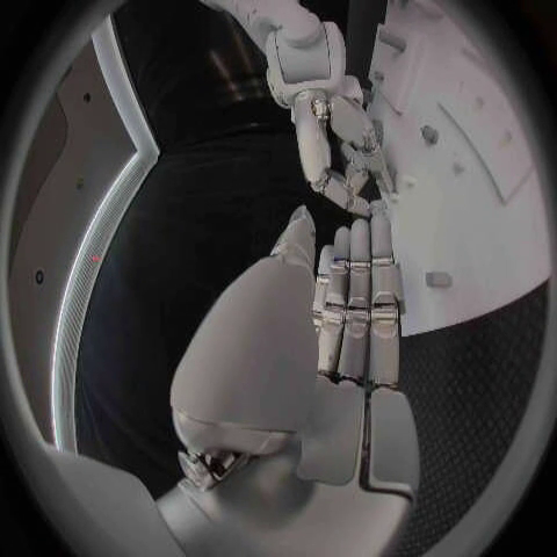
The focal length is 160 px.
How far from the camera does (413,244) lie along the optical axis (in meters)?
0.161

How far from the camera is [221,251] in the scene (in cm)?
84.3

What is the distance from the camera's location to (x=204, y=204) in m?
1.034

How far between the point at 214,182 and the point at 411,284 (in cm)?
138.6

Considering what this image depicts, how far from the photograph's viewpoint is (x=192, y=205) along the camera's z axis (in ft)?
3.413

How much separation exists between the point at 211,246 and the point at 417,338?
0.938 meters

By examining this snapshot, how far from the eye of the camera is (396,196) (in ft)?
0.615

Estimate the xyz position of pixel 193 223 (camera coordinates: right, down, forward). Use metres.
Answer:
(-0.600, -0.303, 0.957)

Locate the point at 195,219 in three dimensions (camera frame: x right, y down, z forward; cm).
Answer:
(-59.0, -32.5, 96.9)

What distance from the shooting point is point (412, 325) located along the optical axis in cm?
15.8

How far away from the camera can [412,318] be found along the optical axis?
0.159 metres

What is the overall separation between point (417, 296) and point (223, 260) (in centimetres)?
82.3

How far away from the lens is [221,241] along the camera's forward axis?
87.2 centimetres

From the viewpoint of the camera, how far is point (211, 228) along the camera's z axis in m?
0.926

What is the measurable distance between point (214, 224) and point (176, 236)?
0.275 meters

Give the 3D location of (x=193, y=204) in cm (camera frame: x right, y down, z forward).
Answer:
(-67.1, -45.1, 104.8)
